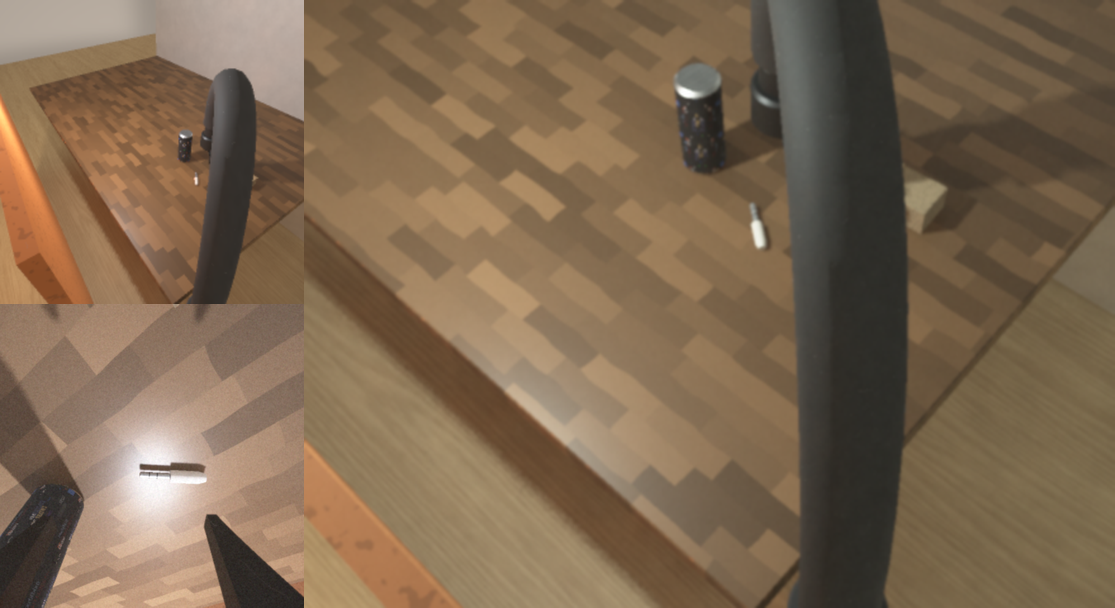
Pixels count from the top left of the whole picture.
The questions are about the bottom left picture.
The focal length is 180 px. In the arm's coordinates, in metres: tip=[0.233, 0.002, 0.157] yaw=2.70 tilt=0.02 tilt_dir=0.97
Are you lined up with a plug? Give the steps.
Plug: at (176, 476)
Going straight down, the gripper lands at: (139, 437)
Error right in the image ≈ 0.034 m
Error up in the image ≈ -0.035 m
Image right, in the arm's axes = (cos(yaw), sin(yaw)) = (cos(2.70), sin(2.70)) = (-0.904, 0.427)
Image up, in the arm's axes = (-sin(yaw), cos(yaw)) = (-0.427, -0.904)
Move = error right × image right + error up × image up = 0.034 × (-0.904, 0.427) + (-0.035) × (-0.427, -0.904) = (-0.016, 0.046) m
Target = tip + move = (0.233, 0.002) + (-0.016, 0.046) = (0.217, 0.048) m
Distance to move = √((-0.016)² + 0.046²) = 0.049 m
Lined up (within 0.02 m)? 0.049 ≥ 0.02, so no
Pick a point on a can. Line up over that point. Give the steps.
Can: at (66, 520)
Going straight down, the gripper lands at: (139, 437)
Error right in the image ≈ -0.066 m
Error up in the image ≈ -0.063 m
Image right, in the arm's axes = (cos(yaw), sin(yaw)) = (cos(2.70), sin(2.70)) = (-0.904, 0.427)
Image up, in the arm's axes = (-sin(yaw), cos(yaw)) = (-0.427, -0.904)
Move = error right × image right + error up × image up = -0.066 × (-0.904, 0.427) + (-0.063) × (-0.427, -0.904) = (0.087, 0.029) m
Target = tip + move = (0.233, 0.002) + (0.087, 0.029) = (0.320, 0.031) m
Distance to move = √(0.087² + 0.029²) = 0.092 m
Lined up to begin with (within 0.02 m)? 0.092 ≥ 0.02, so no
